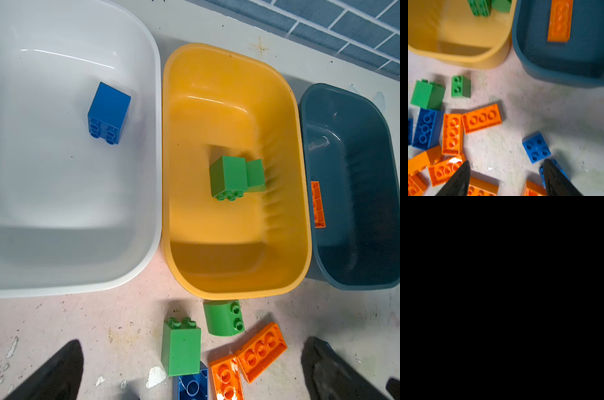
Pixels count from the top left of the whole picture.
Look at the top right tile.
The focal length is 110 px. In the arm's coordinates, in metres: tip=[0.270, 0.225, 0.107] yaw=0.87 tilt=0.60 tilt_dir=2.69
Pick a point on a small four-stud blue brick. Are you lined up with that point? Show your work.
Small four-stud blue brick: at (536, 147)
Going straight down, the gripper lands at: (513, 141)
Error right in the image ≈ 0.033 m
Error up in the image ≈ -0.004 m
Image right, in the arm's axes = (cos(yaw), sin(yaw)) = (cos(0.87), sin(0.87)) = (0.645, 0.764)
Image up, in the arm's axes = (-sin(yaw), cos(yaw)) = (-0.764, 0.645)
Move = error right × image right + error up × image up = 0.033 × (0.645, 0.764) + (-0.004) × (-0.764, 0.645) = (0.024, 0.023) m
Goal = tip + move = (0.270, 0.225) + (0.024, 0.023) = (0.294, 0.248) m
Distance to move = √(0.024² + 0.023²) = 0.033 m
Lined up (within 0.02 m)? 0.033 ≥ 0.02, so no
